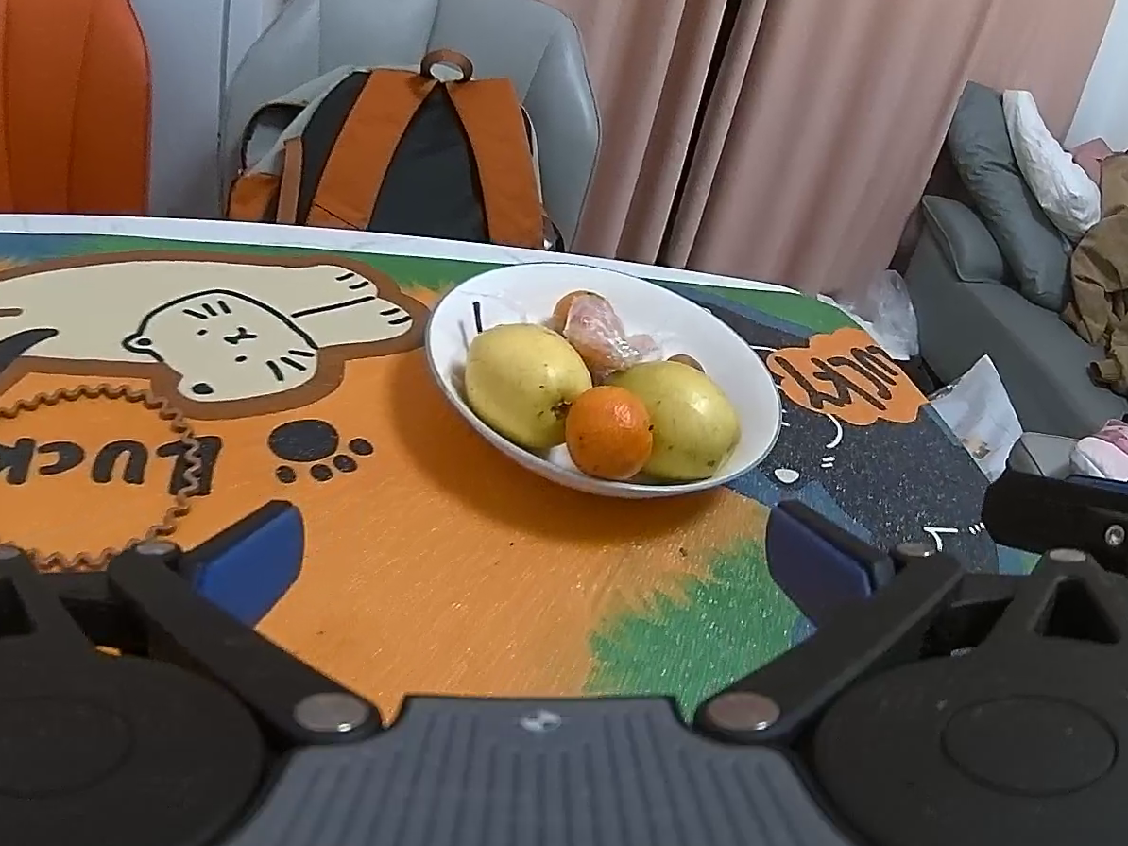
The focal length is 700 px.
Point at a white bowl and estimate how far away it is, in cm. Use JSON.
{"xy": [744, 362], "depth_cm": 42.3}
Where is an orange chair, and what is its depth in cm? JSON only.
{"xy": [8, 93], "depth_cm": 75.3}
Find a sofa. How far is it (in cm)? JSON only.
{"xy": [1047, 296], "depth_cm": 163.0}
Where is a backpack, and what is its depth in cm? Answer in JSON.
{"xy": [404, 154], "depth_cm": 74.2}
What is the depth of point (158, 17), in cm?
87.3
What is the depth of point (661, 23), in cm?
146.5
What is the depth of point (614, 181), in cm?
169.0
